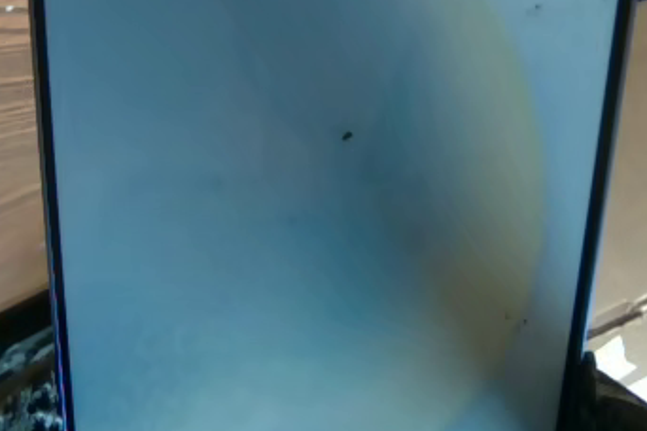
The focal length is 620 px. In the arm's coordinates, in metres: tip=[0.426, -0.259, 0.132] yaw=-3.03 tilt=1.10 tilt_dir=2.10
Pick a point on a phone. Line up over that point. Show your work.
Phone: at (330, 6)
Going straight down, the gripper lands at: (318, 394)
Offset right in the image ≈ 0.033 m
Offset up in the image ≈ 0.031 m
Image right, in the arm's axes = (cos(yaw), sin(yaw)) = (cos(-3.03), sin(-3.03)) = (-0.994, -0.111)
Image up, in the arm's axes = (-sin(yaw), cos(yaw)) = (0.111, -0.994)
Move = offset right · image right + offset up · image up = 0.033 · (-0.994, -0.111) + 0.031 · (0.111, -0.994) = (-0.029, -0.034) m
Goal = tip + move = (0.426, -0.259) + (-0.029, -0.034) = (0.397, -0.293) m
Length of the move = √((-0.029)² + (-0.034)²) = 0.045 m
Already lined up (within 0.02 m)? 0.045 ≥ 0.02, so no
